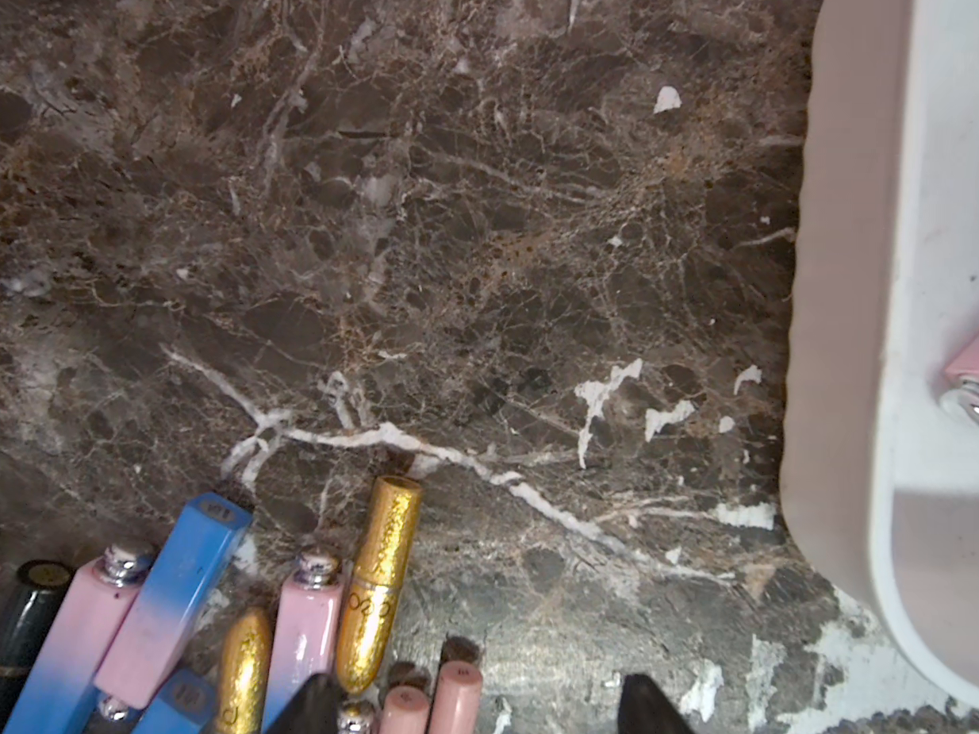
Is the marble off the gripper's direction of travel by a distance greater than 40 millimetres? Reply YES or NO.

YES

If the gold lipstick @ (371, 601) had to go to where the marble @ (308, 224) is, what would the move be in the camera's left/right, up/down and forward/back directions? [millimeters]

25 millimetres to the left, 127 millimetres up and 8 millimetres forward

